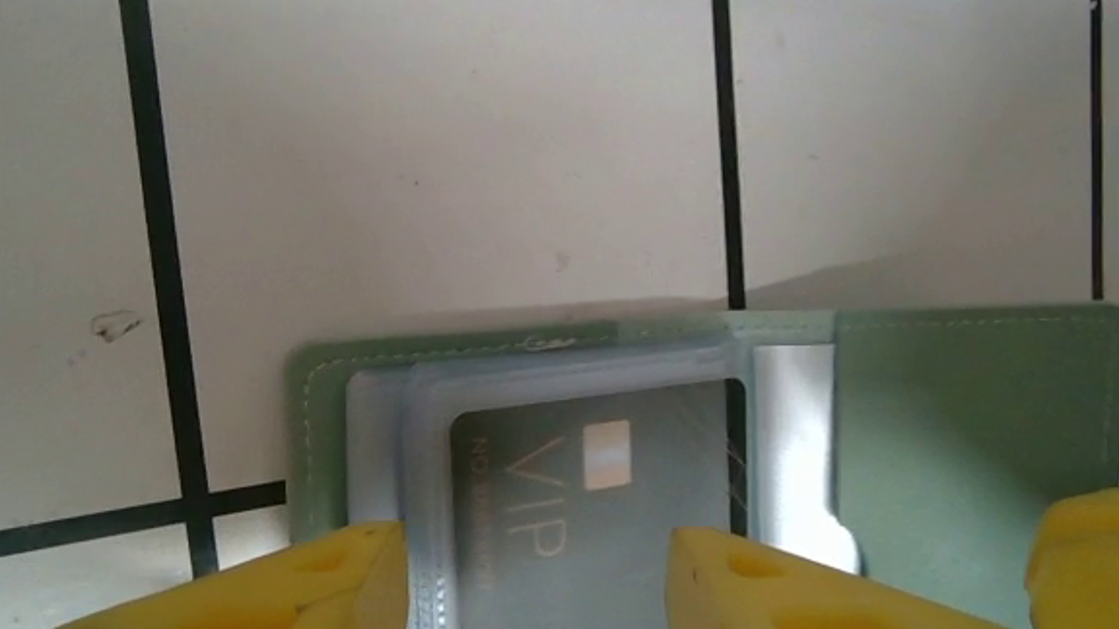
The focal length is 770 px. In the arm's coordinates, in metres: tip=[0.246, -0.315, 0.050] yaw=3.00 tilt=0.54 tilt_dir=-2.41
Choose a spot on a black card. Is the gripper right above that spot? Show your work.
Black card: pixel (579, 492)
Going straight down, the gripper lands at: (473, 492)
Gap right in the picture ≈ 0.018 m
Gap up in the picture ≈ -0.003 m
Picture right, in the arm's axes = (cos(yaw), sin(yaw)) = (cos(3.00), sin(3.00)) = (-0.990, 0.141)
Picture up, in the arm's axes = (-sin(yaw), cos(yaw)) = (-0.141, -0.990)
Move = gap right × picture right + gap up × picture up = 0.018 × (-0.990, 0.141) + (-0.003) × (-0.141, -0.990) = (-0.017, 0.006) m
Goal = tip + move = (0.246, -0.315) + (-0.017, 0.006) = (0.229, -0.309) m
Length of the move = √((-0.017)² + 0.006²) = 0.018 m
Lined up (within 0.02 m)? 0.018 < 0.02, so yes
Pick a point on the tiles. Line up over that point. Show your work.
Tiles: pixel (436, 103)
Going straight down, the gripper lands at: (473, 492)
Gap right in the picture ≈ -0.003 m
Gap up in the picture ≈ 0.061 m
Picture right, in the arm's axes = (cos(yaw), sin(yaw)) = (cos(3.00), sin(3.00)) = (-0.990, 0.141)
Picture up, in the arm's axes = (-sin(yaw), cos(yaw)) = (-0.141, -0.990)
Move = gap right × picture right + gap up × picture up = -0.003 × (-0.990, 0.141) + 0.061 × (-0.141, -0.990) = (-0.006, -0.061) m
Goal = tip + move = (0.246, -0.315) + (-0.006, -0.061) = (0.240, -0.376) m
Length of the move = √((-0.006)² + (-0.061)²) = 0.061 m
Lined up before the move (within 0.02 m)? 0.061 ≥ 0.02, so no
